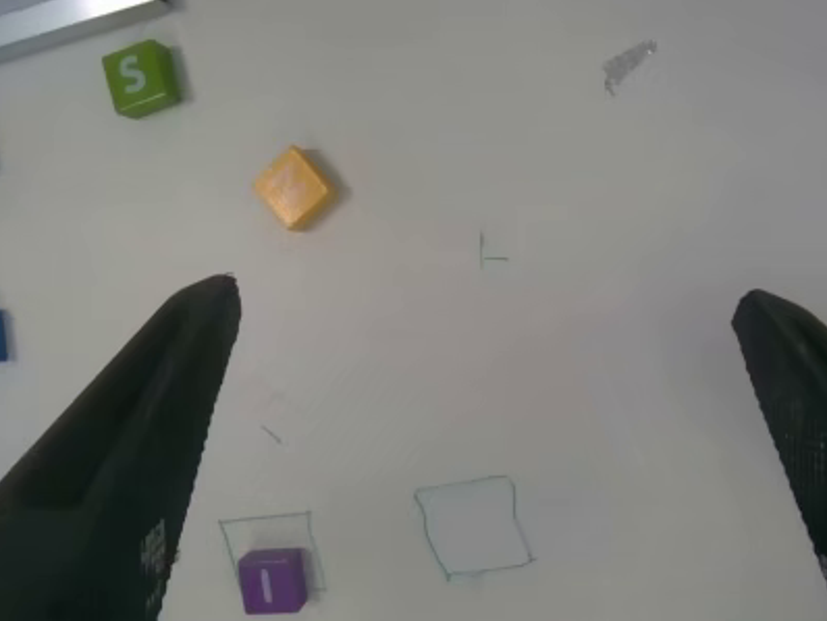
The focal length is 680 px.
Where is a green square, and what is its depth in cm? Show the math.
Position in the image: (140, 69)
Edges: (133, 46), (151, 112)
Size in the image = √((151 - 133)² + (112 - 46)²) = 68 px
Real size ≈ 3.2 cm
Depth = focal length · real size / size in the image = 680 · 3.2 / 68 = 32.0 cm
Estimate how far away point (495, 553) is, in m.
0.34
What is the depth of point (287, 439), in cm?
35.3
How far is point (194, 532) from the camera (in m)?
0.37
